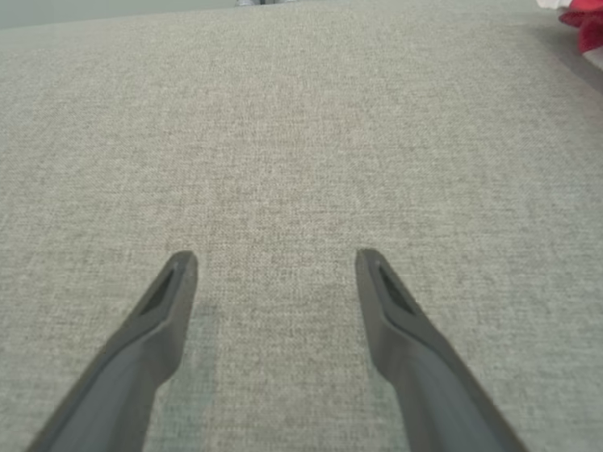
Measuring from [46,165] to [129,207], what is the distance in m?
0.051

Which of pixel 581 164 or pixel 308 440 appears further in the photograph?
pixel 581 164

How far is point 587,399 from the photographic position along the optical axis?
101 mm

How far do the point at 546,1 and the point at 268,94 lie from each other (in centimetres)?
14.8

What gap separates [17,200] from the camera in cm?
14.3

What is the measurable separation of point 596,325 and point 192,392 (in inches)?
4.29

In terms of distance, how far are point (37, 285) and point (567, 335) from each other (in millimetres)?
155

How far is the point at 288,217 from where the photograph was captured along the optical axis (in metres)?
0.136

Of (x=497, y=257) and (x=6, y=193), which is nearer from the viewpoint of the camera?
(x=497, y=257)

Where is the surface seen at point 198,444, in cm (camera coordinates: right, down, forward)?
(-2.5, 5.3, 9.3)

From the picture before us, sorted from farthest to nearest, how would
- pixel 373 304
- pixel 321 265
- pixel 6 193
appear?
pixel 6 193, pixel 321 265, pixel 373 304

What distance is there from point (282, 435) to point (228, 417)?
0.046ft

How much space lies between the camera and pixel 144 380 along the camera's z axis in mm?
72

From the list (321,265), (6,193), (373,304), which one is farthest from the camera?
(6,193)

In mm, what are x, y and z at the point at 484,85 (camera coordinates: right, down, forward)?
(81, -62, 186)

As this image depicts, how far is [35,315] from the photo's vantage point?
113 millimetres

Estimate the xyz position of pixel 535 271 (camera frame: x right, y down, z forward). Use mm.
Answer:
(68, 13, 123)

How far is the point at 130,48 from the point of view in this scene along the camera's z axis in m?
0.232

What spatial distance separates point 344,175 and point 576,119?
0.100 m

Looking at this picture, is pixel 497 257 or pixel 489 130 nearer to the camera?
pixel 497 257

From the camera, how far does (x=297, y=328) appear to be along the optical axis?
11.1 cm

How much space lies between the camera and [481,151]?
0.157 metres

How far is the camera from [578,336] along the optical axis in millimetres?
111
